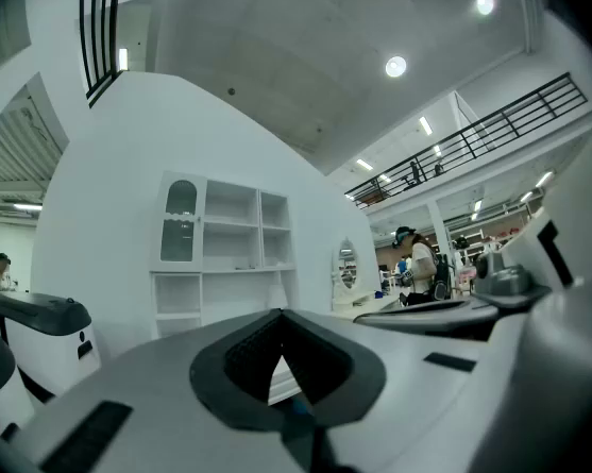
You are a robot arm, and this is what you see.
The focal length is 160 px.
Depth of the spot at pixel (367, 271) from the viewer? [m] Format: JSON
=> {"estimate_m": 2.319}
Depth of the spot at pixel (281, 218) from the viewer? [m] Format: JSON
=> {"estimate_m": 1.410}
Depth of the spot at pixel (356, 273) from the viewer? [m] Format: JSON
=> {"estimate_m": 2.125}
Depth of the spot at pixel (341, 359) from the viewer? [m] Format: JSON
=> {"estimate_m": 0.060}
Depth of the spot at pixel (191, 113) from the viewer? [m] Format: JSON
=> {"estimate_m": 1.244}
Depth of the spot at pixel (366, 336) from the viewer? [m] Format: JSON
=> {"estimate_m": 0.072}
